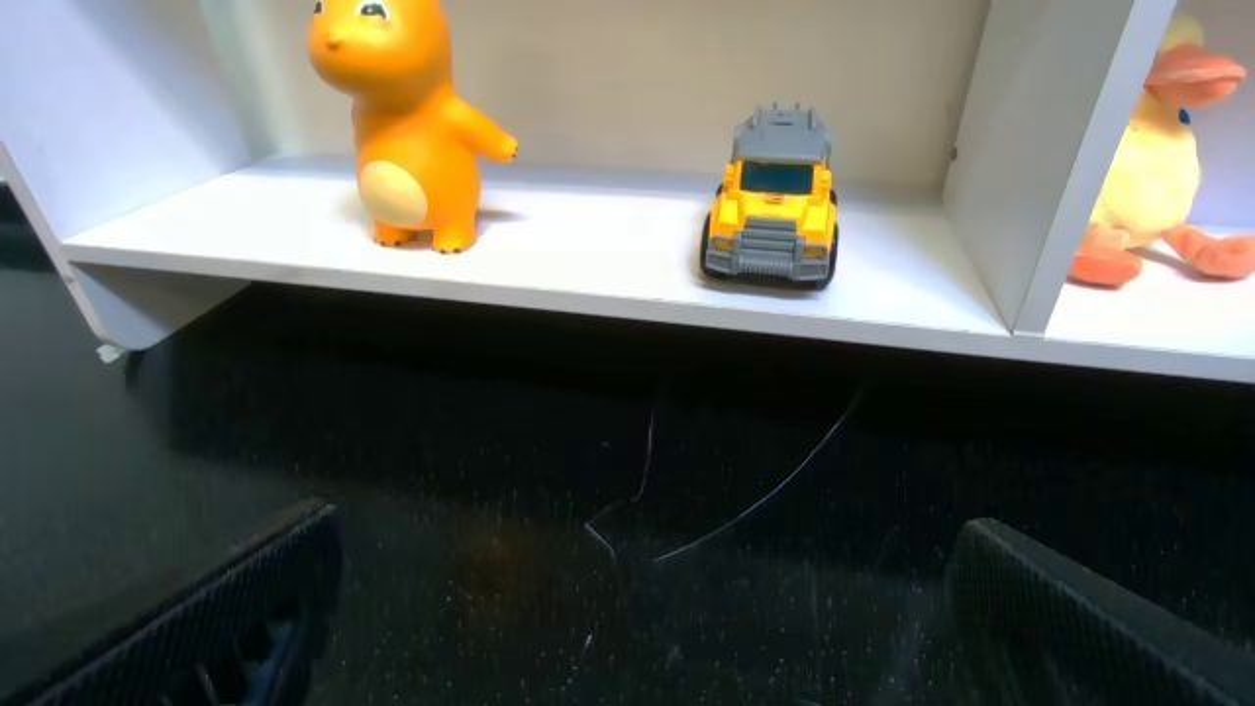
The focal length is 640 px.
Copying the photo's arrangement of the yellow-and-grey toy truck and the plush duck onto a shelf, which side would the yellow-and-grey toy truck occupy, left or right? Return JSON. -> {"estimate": "left"}
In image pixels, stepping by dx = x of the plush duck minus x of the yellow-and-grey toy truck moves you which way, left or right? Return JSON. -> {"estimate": "right"}
